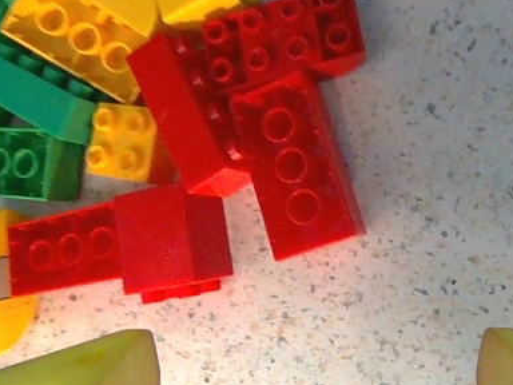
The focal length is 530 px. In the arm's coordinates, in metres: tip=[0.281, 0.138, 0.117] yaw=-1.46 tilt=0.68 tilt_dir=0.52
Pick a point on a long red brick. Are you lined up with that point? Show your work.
Long red brick: at (295, 163)
Spot straight below the gripper: (403, 297)
Gap right in the image ≈ -0.034 m
Gap up in the image ≈ 0.048 m
Image right, in the arm's axes = (cos(yaw), sin(yaw)) = (cos(-1.46), sin(-1.46)) = (0.111, -0.994)
Image up, in the arm's axes = (-sin(yaw), cos(yaw)) = (0.994, 0.111)
Move = gap right × image right + gap up × image up = -0.034 × (0.111, -0.994) + 0.048 × (0.994, 0.111) = (0.044, 0.039) m
Goal = tip + move = (0.281, 0.138) + (0.044, 0.039) = (0.325, 0.177) m
Distance to move = √(0.044² + 0.039²) = 0.059 m
Lined up (within 0.02 m)? 0.059 ≥ 0.02, so no
